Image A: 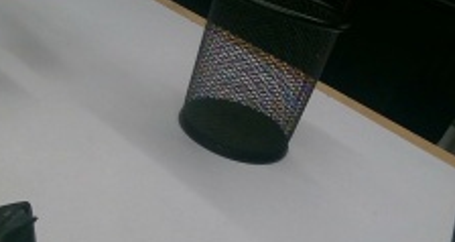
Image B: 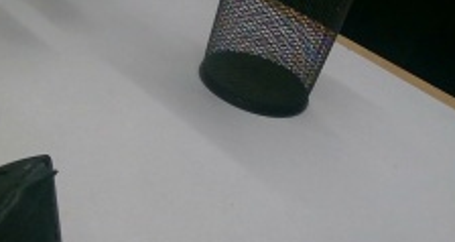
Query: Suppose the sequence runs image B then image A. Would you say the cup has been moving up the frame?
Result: no
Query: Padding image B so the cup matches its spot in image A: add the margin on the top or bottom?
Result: top
